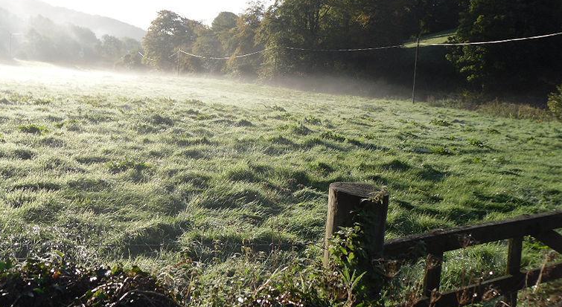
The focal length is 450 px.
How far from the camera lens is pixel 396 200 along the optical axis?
679cm

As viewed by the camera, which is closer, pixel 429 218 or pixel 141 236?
pixel 141 236

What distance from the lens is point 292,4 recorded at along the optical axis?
139 ft

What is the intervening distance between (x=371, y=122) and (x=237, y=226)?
11495 mm

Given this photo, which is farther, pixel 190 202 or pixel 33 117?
pixel 33 117

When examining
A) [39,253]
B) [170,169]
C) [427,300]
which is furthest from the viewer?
[170,169]

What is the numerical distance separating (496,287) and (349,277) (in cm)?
147

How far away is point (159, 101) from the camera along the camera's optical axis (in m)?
17.9

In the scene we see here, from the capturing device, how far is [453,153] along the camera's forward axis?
1080cm

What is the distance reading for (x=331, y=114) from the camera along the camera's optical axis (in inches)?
705

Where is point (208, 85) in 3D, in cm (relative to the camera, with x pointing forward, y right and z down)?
(3868, -627, -588)

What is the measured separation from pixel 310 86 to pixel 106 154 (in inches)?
1331

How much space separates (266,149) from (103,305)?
767 cm

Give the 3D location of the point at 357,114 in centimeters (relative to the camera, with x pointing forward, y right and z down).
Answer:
(1839, 314, -159)

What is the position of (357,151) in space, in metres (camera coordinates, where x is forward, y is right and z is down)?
(9.91, 1.70, -0.05)

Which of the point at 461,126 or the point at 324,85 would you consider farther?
the point at 324,85

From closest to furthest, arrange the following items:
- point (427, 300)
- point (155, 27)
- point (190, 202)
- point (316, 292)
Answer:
point (316, 292) < point (427, 300) < point (190, 202) < point (155, 27)

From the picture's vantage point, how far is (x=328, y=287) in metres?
2.38

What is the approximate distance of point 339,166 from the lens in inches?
334

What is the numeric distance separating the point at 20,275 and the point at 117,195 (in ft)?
13.0

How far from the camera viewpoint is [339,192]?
247 cm

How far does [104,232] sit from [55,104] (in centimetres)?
1118

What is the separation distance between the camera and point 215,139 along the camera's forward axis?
10.0 m
